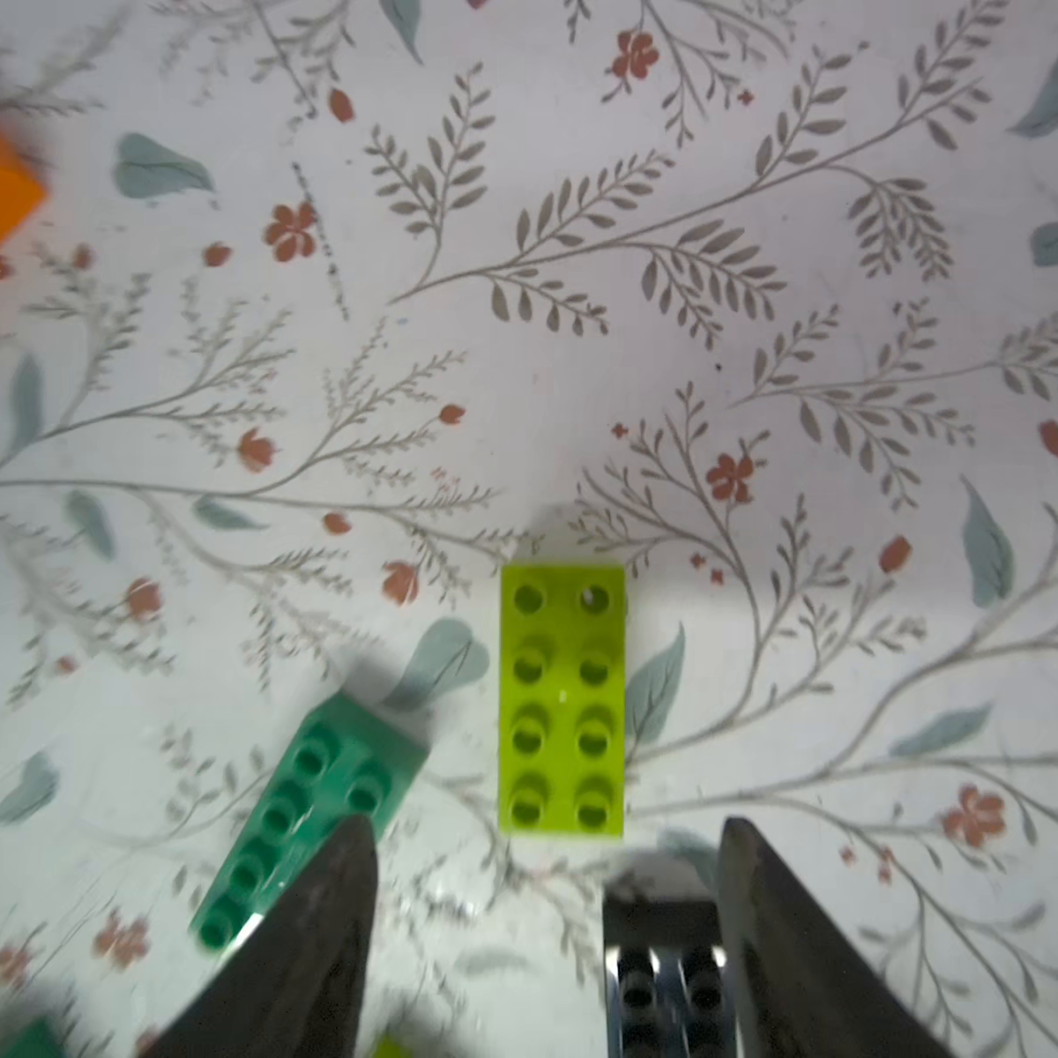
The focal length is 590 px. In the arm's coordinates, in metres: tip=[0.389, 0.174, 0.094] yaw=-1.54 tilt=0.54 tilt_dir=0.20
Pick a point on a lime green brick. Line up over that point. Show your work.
Lime green brick: at (562, 604)
Going straight down, the gripper lands at: (572, 749)
Gap right in the image: about -0.002 m
Gap up in the image: about 0.034 m
Image right, in the arm's axes = (cos(yaw), sin(yaw)) = (cos(-1.54), sin(-1.54)) = (0.031, -1.000)
Image up, in the arm's axes = (-sin(yaw), cos(yaw)) = (1.000, 0.031)
Move = gap right * image right + gap up * image up = -0.002 * (0.031, -1.000) + 0.034 * (1.000, 0.031) = (0.034, 0.003) m
New position = tip + move = (0.389, 0.174) + (0.034, 0.003) = (0.423, 0.177) m
Distance to move = sqrt(0.034^2 + 0.003^2) = 0.034 m
Lined up to begin with (within 0.02 m)? 0.034 >= 0.02, so no
